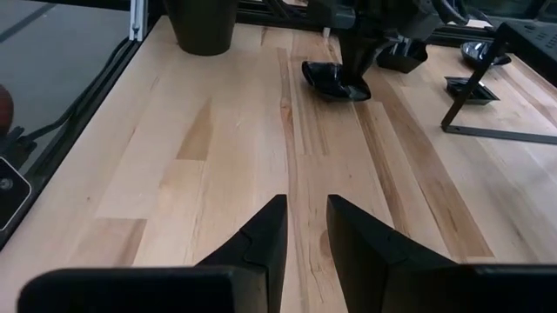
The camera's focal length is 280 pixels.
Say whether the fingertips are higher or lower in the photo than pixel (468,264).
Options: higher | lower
higher

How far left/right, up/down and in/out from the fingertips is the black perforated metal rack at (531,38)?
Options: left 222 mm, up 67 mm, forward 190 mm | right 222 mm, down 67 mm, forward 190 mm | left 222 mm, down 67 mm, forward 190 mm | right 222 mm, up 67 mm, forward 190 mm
right 222 mm, up 67 mm, forward 190 mm

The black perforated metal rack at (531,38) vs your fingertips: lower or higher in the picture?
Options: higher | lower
higher

